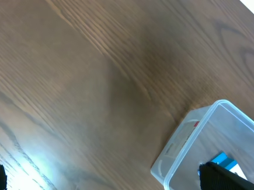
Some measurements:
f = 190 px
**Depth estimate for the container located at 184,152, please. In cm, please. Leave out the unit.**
29.8

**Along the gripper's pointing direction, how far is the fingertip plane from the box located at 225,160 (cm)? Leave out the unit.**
24.2

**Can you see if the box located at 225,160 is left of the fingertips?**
Nope

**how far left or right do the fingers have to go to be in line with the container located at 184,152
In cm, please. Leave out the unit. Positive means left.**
-11.8

